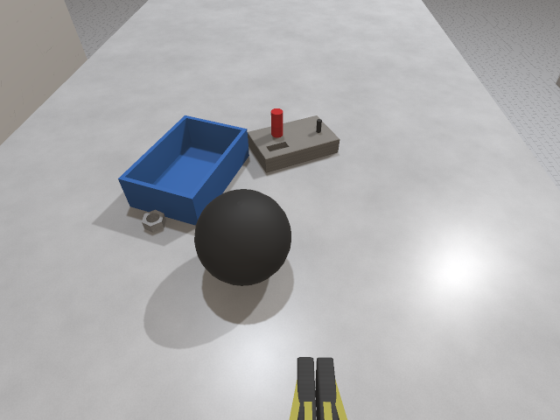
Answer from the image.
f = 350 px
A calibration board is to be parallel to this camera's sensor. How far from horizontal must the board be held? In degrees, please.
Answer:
44
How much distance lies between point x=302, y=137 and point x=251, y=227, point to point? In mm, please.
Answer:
171
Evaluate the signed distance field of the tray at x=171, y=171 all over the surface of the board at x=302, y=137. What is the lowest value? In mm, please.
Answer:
5
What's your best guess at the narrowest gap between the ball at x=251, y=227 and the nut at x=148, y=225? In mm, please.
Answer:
51
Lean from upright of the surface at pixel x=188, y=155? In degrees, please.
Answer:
90
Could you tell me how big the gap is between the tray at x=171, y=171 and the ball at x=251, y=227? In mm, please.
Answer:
25
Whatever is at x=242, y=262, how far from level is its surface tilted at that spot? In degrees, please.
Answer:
67
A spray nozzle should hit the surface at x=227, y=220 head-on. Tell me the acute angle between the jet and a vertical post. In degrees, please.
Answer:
24
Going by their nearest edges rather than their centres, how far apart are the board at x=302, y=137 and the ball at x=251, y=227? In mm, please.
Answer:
77
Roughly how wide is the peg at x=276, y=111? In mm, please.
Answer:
12
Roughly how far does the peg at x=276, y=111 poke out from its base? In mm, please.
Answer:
26
